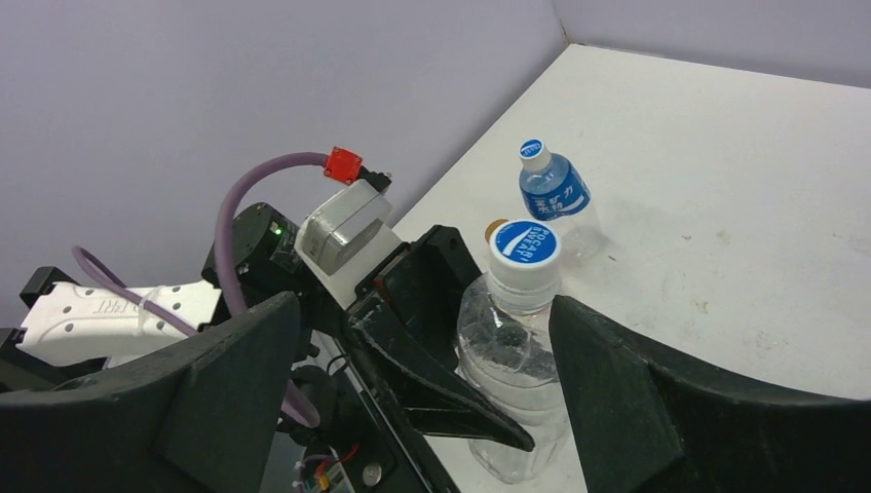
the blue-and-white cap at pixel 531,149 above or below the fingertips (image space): above
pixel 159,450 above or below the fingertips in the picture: below
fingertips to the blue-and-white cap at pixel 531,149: 0.373 m
